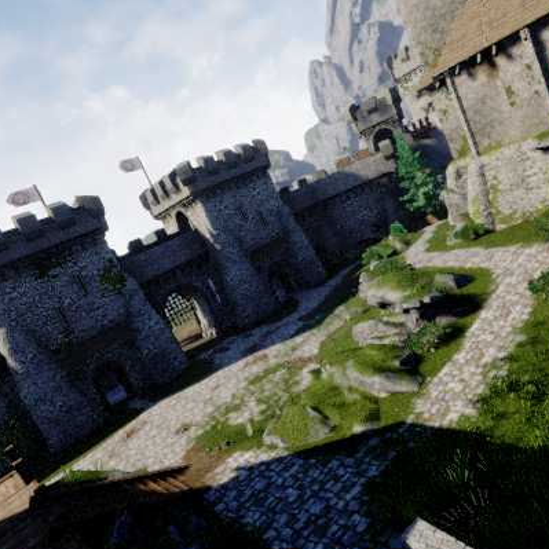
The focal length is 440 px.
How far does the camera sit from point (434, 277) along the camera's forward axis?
20874 millimetres

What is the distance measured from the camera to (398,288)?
2107 centimetres

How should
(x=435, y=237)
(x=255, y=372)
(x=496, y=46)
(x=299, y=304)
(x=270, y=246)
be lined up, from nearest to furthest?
(x=496, y=46) < (x=255, y=372) < (x=435, y=237) < (x=299, y=304) < (x=270, y=246)

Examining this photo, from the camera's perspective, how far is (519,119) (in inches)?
962

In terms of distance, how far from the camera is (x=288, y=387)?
25694 millimetres

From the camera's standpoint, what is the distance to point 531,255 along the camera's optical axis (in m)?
19.8

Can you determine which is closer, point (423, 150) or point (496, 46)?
point (496, 46)

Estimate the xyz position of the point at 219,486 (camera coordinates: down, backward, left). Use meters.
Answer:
(7.26, -15.52, 1.85)

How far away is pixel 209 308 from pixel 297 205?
16.8m

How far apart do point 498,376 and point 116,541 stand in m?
11.7

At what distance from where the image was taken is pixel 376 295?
2348 centimetres

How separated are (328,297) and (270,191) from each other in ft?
50.2

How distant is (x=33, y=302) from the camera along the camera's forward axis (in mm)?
35086

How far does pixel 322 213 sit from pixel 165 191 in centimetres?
1946

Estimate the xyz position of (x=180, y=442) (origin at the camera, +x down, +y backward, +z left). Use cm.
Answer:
(933, -2525, 514)

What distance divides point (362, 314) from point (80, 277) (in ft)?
75.7

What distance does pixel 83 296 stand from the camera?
37.1m

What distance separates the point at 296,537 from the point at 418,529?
581cm

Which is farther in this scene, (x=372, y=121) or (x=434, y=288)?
(x=372, y=121)

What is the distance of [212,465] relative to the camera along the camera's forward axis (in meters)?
17.3

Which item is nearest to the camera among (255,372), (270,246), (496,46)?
(496,46)

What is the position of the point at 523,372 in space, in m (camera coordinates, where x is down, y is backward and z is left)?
(3.03, -13.29, -7.75)

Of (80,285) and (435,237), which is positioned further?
(80,285)
